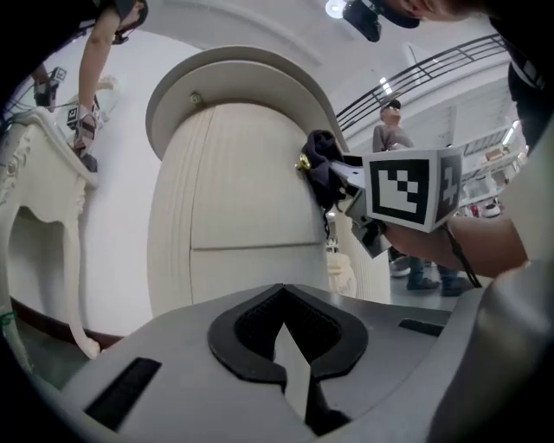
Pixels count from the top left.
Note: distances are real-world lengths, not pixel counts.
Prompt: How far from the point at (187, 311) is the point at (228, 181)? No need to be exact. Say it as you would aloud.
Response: thirteen centimetres

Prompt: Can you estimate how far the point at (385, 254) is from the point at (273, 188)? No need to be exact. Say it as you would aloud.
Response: seventy-eight centimetres

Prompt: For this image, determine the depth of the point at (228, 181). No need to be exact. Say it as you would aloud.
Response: fourteen centimetres

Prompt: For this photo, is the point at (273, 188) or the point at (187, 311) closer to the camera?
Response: the point at (187, 311)

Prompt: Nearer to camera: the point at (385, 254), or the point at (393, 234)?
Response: the point at (393, 234)

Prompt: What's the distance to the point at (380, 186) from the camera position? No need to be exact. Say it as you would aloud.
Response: ten centimetres

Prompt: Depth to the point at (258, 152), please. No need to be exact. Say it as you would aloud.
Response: sixteen centimetres

